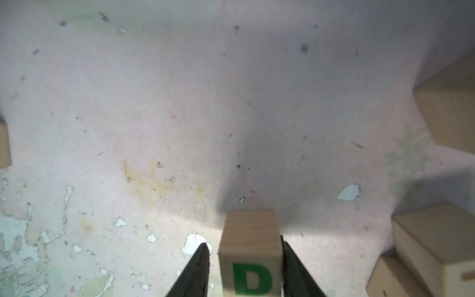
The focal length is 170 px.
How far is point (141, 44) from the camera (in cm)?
8.0
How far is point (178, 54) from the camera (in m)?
0.08
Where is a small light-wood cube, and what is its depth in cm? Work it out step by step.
Position in the image: (249, 252)
Endpoints: (218, 253), (282, 253)
Span in the image = 282 - 218 = 64 px
Real span ≈ 2.9 cm
Distance from the camera = focal length × real span / span in the image = 170 × 2.9 / 64 = 7.7 cm
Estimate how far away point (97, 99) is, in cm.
9.0
